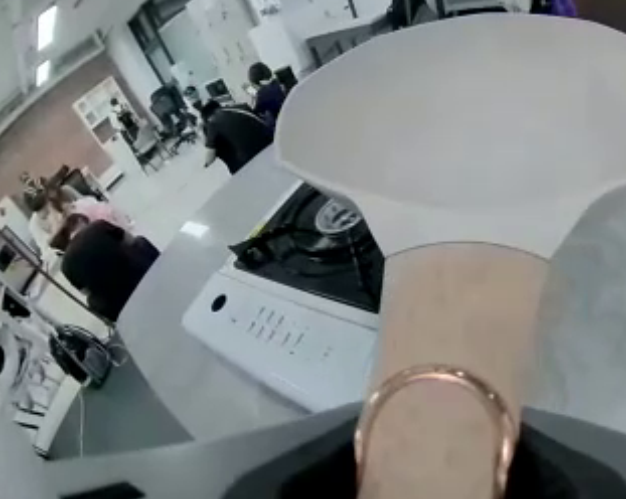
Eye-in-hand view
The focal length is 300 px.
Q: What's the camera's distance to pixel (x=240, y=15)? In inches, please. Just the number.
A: 103.8
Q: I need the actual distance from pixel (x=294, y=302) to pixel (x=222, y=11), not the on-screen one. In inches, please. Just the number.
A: 138.5
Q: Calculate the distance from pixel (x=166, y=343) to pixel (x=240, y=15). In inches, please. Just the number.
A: 125.4
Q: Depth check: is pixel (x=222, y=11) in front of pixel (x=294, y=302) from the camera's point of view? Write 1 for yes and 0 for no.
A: 0
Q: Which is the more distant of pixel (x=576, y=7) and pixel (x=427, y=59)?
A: pixel (x=576, y=7)
